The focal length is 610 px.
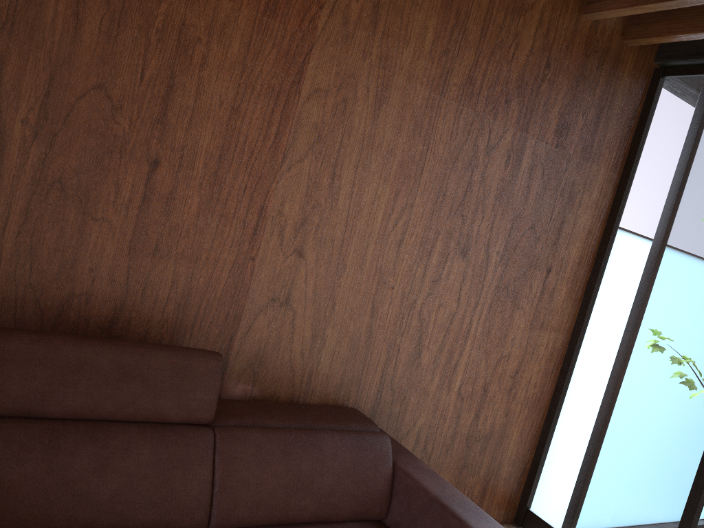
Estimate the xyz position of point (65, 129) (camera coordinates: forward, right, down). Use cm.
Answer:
(163, -79, -37)

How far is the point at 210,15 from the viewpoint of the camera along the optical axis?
1759 mm

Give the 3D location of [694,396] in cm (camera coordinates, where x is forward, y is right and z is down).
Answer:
(242, 132, 51)

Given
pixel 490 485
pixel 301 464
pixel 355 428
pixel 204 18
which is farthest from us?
pixel 490 485

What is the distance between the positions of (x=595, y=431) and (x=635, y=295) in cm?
64

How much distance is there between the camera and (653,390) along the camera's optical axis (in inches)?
101

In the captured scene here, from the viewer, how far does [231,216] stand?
1922mm

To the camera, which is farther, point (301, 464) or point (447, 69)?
point (447, 69)

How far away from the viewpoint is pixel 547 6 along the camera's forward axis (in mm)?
2404

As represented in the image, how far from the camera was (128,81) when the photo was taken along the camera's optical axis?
5.53ft

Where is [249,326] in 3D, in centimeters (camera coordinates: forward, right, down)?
(204, -37, 20)

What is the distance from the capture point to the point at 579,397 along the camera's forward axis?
9.32ft

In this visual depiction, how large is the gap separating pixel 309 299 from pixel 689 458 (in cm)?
163

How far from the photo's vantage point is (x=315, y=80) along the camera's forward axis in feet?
6.46

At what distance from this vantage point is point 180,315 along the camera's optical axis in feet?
6.25

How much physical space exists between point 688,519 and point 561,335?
35.4 inches

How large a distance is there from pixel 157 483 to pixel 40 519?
0.28m

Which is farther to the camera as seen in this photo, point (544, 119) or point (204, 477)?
point (544, 119)

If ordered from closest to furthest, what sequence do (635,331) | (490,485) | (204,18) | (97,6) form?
(97,6) → (204,18) → (635,331) → (490,485)

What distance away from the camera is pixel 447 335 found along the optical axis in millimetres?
2511

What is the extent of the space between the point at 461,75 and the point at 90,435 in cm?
171

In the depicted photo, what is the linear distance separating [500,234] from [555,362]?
2.55ft

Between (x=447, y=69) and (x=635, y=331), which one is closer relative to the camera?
(x=447, y=69)
